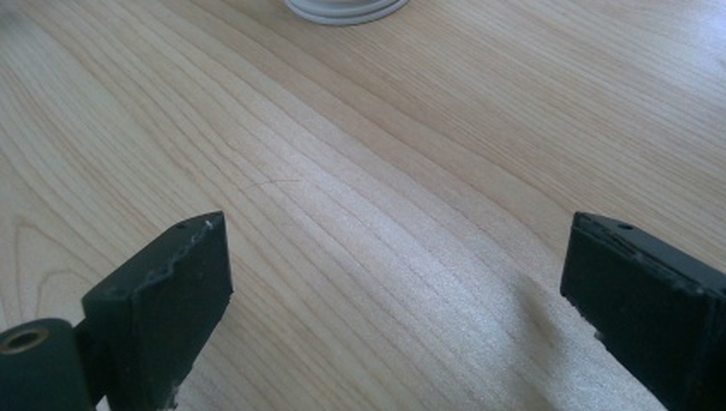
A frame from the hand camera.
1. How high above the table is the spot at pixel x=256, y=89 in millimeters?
0 mm
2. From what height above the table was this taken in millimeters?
115 mm
